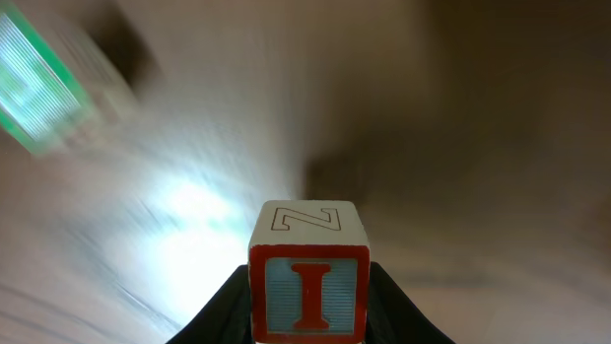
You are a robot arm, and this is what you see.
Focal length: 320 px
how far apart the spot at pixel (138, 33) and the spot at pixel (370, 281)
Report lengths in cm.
~12.3 centimetres
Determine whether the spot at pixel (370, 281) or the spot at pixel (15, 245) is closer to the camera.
the spot at pixel (370, 281)
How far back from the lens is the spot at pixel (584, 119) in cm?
~12.7 centimetres
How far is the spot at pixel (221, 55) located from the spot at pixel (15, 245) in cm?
~12.5 centimetres
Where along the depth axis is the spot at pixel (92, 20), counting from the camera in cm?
~12.2 centimetres
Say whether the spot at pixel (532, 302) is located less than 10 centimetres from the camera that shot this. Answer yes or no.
no
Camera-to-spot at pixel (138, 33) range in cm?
~12.3 centimetres
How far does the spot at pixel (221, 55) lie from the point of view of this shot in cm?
~12.5 centimetres
